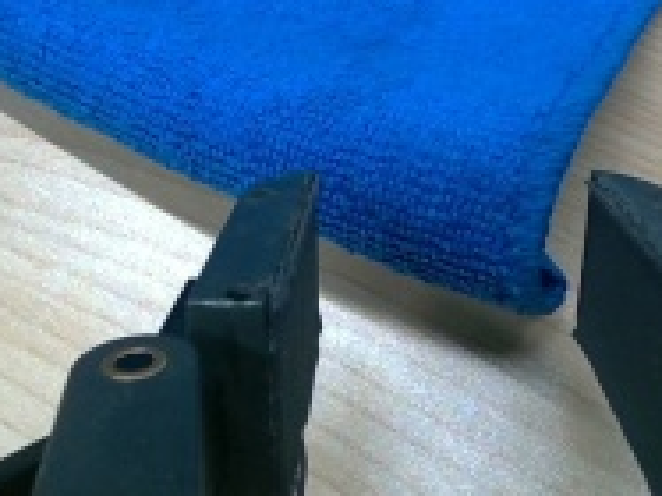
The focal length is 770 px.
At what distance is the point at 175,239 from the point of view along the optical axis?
0.471 ft

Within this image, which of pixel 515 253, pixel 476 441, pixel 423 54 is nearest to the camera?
pixel 515 253

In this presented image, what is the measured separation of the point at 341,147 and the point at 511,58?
0.044 metres

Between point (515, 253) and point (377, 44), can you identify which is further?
point (377, 44)

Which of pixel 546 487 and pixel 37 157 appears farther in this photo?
pixel 37 157

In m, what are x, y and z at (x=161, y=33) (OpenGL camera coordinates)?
(-0.033, 0.042, -0.149)

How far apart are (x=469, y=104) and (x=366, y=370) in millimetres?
46

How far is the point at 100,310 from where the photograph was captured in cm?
13.9

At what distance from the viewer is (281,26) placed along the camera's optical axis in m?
0.153

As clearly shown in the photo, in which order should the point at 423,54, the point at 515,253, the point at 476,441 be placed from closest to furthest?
1. the point at 515,253
2. the point at 476,441
3. the point at 423,54

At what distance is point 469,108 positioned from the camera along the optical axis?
0.122 meters

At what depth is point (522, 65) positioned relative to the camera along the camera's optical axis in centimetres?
13.5

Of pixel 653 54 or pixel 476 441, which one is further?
pixel 653 54

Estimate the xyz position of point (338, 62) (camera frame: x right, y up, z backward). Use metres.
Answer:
(0.002, 0.034, -0.139)

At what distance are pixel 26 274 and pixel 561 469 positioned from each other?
0.323ft

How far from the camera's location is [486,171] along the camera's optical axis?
103 mm

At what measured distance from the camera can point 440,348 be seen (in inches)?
5.00

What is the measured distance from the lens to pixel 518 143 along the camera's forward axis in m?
0.112

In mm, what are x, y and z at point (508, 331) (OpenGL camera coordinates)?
(29, -14, -127)

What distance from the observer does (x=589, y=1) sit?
152mm

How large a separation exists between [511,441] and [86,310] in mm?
76

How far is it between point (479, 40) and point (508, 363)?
0.061 metres

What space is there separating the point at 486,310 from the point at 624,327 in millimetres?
45
